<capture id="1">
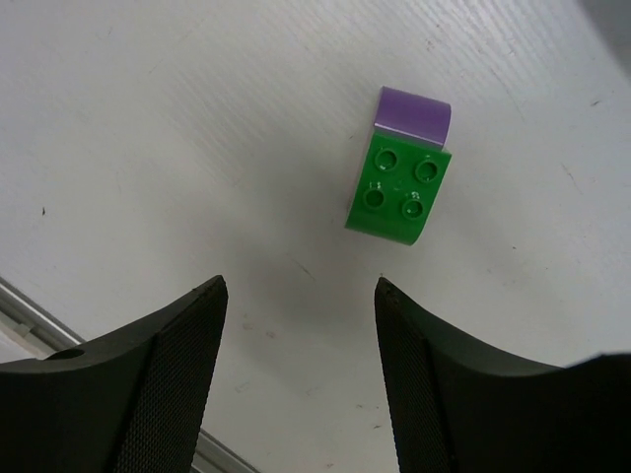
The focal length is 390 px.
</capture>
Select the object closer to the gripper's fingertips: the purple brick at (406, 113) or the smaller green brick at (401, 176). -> smaller green brick
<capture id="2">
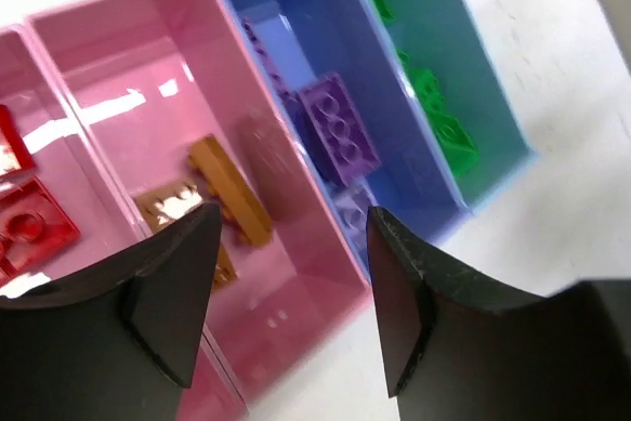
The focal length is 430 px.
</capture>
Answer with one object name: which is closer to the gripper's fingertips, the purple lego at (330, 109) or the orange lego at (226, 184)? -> orange lego
